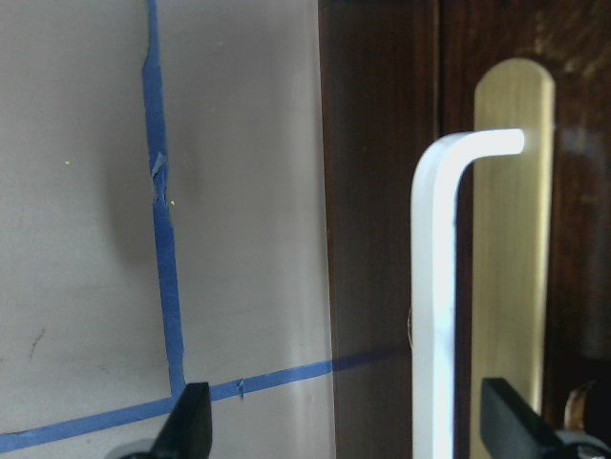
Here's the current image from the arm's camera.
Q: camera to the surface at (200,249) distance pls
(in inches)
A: I'd say 10.3 inches.
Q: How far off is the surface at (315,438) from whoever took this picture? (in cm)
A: The surface at (315,438) sits about 30.9 centimetres away.
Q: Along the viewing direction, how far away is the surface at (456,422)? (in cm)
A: It's about 17.1 centimetres away.
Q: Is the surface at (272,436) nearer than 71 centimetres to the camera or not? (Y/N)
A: Y
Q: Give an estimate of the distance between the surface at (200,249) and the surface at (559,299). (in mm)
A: It comes to 190 millimetres.
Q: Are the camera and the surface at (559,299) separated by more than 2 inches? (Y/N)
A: Y
